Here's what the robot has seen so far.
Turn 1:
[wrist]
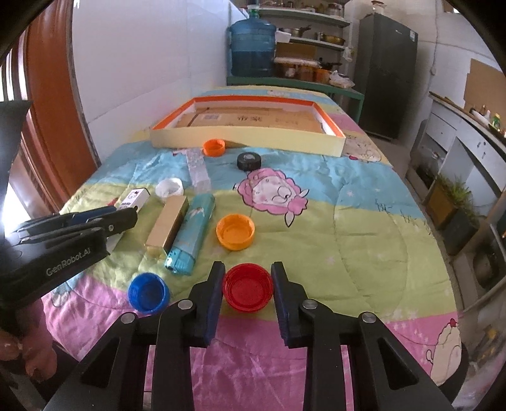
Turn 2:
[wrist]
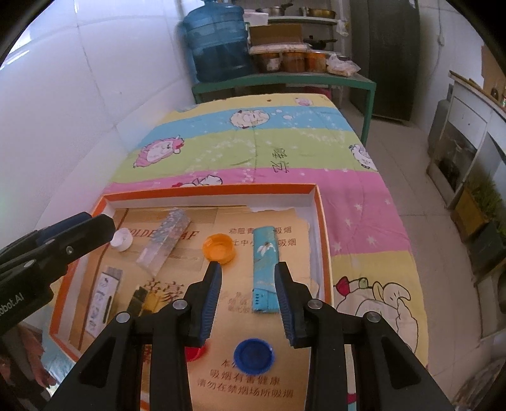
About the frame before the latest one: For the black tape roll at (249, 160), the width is 2.9 centimetres.
